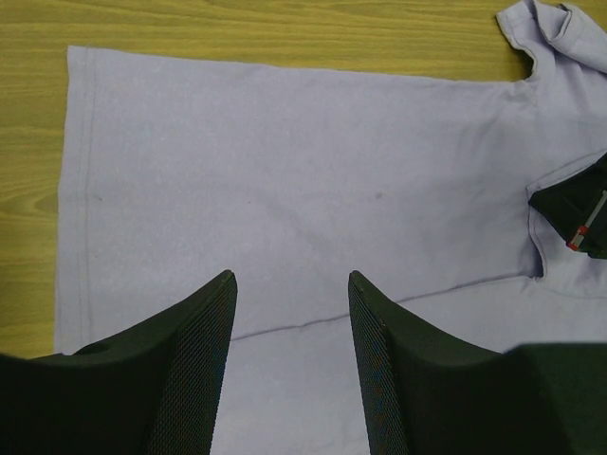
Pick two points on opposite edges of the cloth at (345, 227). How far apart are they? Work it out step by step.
Physical size ≈ 42.3 cm
Opposite edges: (59, 227), (540, 227)
Size in pixels = 540 - 59 = 481 px
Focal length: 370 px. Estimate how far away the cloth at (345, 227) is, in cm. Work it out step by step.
Distance = focal length × physical size / size in pixels = 370 × 42.3 / 481 = 32.5 cm
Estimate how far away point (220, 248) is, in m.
0.304
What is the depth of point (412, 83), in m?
0.344
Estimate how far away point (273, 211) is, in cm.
31.3
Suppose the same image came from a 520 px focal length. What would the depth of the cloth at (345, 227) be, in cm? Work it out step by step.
Distance = focal length × physical size / size in pixels = 520 × 42.3 / 481 = 45.7 cm
